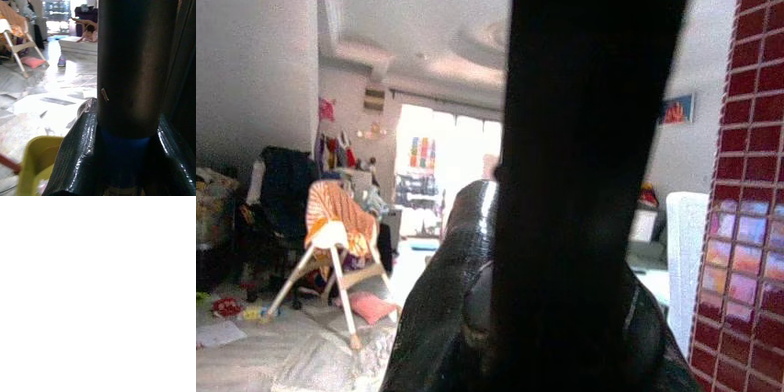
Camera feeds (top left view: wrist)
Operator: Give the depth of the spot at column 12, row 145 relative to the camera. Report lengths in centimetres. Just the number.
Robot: 110.2
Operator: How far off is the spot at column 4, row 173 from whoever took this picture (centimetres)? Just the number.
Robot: 92.7
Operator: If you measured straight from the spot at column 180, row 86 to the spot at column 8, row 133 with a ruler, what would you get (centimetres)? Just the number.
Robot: 114.2
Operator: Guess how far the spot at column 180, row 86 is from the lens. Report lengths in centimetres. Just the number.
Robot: 58.5
